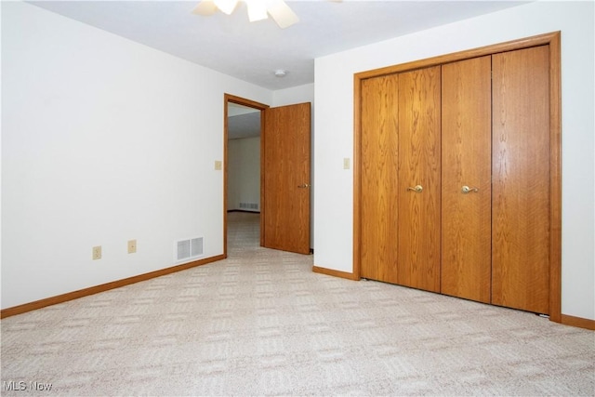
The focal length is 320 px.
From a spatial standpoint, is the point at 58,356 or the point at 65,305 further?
the point at 65,305

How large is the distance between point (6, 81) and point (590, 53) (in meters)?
3.73

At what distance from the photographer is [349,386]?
146 cm

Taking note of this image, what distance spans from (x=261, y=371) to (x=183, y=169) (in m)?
2.35

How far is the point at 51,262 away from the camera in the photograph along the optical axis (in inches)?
93.4

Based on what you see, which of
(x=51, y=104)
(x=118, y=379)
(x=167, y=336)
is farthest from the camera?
(x=51, y=104)

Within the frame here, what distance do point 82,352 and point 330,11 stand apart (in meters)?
2.63

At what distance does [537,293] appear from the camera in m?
2.24

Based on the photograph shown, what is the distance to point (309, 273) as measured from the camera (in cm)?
324

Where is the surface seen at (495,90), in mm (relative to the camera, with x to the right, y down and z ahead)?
(1445, -789, 2367)

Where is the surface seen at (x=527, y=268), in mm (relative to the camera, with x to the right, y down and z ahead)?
(1615, 489, 2271)

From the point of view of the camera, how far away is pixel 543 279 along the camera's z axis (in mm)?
2213

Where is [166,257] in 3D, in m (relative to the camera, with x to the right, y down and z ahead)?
(-1.30, 0.58, 3.22)

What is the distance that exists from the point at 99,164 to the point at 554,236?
338 centimetres

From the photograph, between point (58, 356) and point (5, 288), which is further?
point (5, 288)

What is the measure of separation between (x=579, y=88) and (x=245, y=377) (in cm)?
259

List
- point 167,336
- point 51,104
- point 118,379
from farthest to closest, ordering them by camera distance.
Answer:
1. point 51,104
2. point 167,336
3. point 118,379

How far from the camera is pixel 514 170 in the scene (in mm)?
2309

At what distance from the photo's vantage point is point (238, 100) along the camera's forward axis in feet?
13.1

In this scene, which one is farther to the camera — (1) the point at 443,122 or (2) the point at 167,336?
(1) the point at 443,122

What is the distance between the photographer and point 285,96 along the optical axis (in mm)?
4402

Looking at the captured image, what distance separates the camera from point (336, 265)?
125 inches

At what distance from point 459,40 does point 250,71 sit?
213 centimetres
